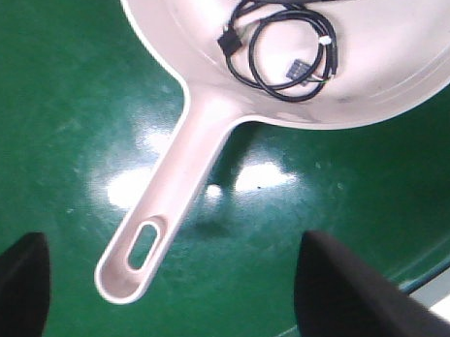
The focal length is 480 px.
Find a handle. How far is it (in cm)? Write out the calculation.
Pixel: (209, 117)
Opposite edges: (108, 300), (222, 96)
Span in pixels = √((222 - 108)² + (300 - 96)²) = 234 px
Actual span ≈ 13.2 cm
Depth = focal length × actual span / span in pixels = 480 × 13.2 / 234 = 27.1 cm
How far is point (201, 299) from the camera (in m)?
0.35
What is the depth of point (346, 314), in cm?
9.0
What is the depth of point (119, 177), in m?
0.36
